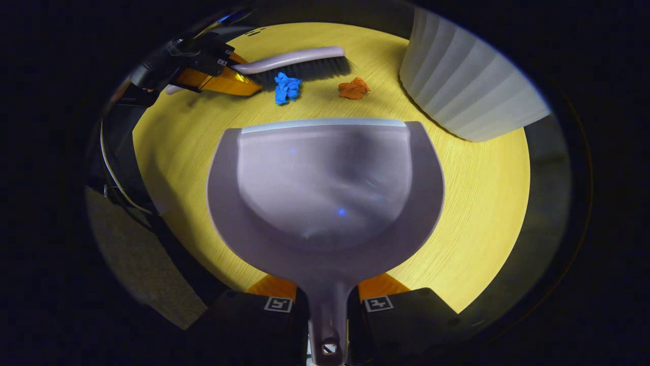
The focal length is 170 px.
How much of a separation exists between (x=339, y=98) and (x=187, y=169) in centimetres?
24.9

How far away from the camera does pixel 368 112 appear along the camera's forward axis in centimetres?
17.1

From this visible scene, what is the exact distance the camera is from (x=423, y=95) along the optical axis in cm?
13.6

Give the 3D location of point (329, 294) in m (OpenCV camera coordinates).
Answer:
(0.002, 0.080, 0.085)

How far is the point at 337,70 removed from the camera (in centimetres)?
18.4

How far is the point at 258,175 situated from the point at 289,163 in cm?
3.5

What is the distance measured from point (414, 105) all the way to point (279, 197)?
21.1 centimetres

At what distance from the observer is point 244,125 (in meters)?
0.181

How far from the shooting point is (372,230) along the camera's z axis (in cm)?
14.1

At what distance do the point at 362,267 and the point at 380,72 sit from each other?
0.284m

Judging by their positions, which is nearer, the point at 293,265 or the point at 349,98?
the point at 293,265

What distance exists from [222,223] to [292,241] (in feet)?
0.218

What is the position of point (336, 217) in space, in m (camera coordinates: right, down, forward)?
(0.010, 0.031, 0.146)

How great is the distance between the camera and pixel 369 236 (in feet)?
0.460

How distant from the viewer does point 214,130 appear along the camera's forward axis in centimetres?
18.5

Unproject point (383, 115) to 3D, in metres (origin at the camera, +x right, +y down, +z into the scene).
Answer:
(0.069, -0.098, 0.169)

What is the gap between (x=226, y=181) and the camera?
138 mm

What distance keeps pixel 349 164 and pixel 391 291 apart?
0.411ft

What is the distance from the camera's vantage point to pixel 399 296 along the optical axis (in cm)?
6.2

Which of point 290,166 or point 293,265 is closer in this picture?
point 293,265
